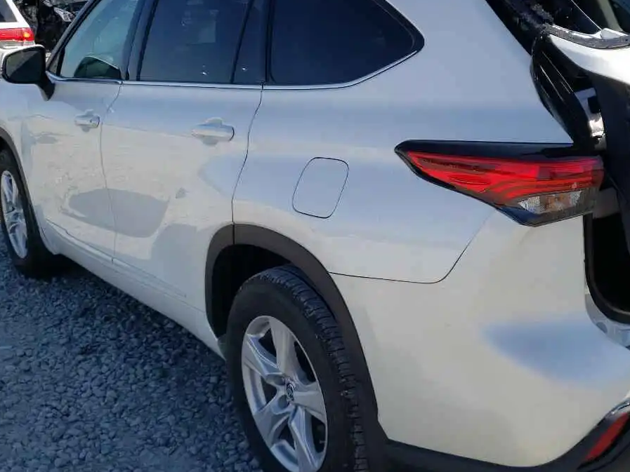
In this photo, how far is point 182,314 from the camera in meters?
3.54

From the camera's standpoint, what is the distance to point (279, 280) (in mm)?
2742

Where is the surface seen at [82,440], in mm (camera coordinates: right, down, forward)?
(-923, 815, 3586)

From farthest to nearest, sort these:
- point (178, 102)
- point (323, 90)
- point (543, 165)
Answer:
point (178, 102)
point (323, 90)
point (543, 165)

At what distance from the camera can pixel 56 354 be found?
4.39 metres

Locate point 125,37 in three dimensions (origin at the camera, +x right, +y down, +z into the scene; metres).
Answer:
(-0.84, -0.89, 3.93)

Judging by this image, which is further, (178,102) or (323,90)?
(178,102)

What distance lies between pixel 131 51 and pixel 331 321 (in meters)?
1.85

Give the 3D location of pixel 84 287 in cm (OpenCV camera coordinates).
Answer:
(-135, 30, 525)

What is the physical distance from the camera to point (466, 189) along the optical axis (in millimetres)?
2155

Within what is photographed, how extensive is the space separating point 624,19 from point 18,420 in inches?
114

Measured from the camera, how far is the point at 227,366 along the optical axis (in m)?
3.18

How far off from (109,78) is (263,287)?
1.66 metres

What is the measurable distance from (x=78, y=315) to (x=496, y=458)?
10.3 feet

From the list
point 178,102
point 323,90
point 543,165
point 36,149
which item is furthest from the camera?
point 36,149

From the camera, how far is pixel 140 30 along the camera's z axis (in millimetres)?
3826

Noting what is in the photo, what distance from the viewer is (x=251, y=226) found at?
111 inches

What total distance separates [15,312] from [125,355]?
1.00m

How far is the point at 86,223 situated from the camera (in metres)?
4.25

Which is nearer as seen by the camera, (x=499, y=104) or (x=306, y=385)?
(x=499, y=104)

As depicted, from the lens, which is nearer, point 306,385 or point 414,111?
point 414,111

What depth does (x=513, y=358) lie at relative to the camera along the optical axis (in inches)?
84.0

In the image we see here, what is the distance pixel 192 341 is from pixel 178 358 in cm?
20
